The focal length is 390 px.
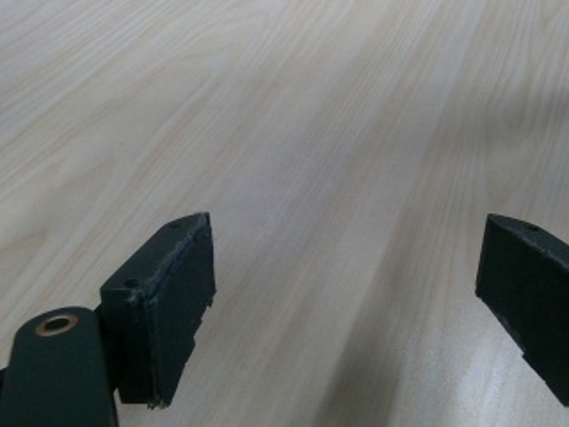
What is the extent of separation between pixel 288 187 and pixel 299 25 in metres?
0.12

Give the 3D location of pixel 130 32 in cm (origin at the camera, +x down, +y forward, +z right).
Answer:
(-11.0, 24.2, -9.3)

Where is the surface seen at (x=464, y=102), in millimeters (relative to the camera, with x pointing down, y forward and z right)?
(-59, 199, 97)

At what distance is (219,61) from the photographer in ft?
0.74

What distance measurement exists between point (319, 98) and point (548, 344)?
162 millimetres

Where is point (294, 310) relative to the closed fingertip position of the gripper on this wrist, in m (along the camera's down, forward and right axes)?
(0.029, 0.032, -0.014)

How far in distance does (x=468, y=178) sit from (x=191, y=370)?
0.464 feet

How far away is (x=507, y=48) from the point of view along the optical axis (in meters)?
0.22

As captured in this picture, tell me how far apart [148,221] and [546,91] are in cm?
21.7

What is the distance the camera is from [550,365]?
0.07 m

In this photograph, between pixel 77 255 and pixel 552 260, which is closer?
pixel 552 260

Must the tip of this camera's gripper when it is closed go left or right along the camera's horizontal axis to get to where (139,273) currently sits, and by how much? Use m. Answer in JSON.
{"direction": "left", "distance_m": 0.045}

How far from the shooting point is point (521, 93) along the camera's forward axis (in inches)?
7.92

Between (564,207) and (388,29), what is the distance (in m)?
0.15

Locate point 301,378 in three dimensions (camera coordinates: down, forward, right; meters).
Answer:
(0.056, 0.131, 0.006)

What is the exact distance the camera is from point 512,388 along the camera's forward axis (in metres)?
0.12

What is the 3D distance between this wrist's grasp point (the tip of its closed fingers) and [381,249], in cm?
4.9

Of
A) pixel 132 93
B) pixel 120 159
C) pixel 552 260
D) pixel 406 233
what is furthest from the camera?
pixel 132 93

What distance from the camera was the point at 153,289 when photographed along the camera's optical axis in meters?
0.07

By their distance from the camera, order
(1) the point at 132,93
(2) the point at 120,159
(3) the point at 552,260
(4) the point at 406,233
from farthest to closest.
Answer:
1. (1) the point at 132,93
2. (2) the point at 120,159
3. (4) the point at 406,233
4. (3) the point at 552,260

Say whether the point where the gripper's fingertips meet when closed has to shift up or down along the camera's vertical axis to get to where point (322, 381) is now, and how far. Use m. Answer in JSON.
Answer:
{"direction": "down", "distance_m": 0.050}

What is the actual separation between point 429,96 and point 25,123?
0.21 m

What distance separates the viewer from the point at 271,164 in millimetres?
182

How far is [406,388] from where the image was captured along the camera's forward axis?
127mm

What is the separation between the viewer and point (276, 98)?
20.6 centimetres

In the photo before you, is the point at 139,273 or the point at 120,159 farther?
the point at 120,159

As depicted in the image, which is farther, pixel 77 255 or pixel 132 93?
pixel 132 93
